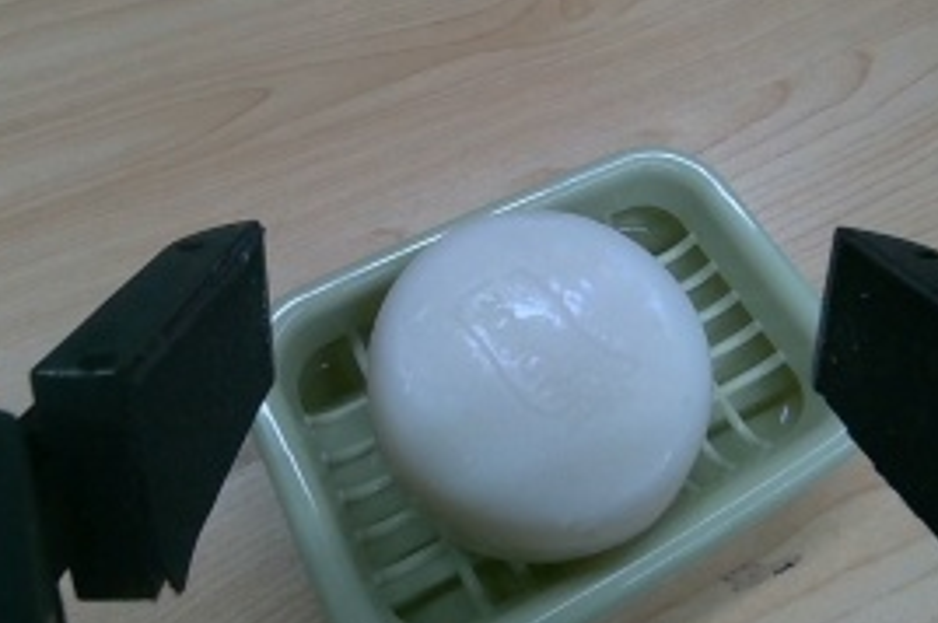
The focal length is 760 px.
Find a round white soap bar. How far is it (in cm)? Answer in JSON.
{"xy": [537, 376], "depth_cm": 13.6}
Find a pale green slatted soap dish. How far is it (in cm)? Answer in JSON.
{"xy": [414, 589], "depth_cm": 14.7}
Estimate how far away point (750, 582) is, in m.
0.169
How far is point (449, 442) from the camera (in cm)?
13.1
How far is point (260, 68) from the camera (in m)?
0.234
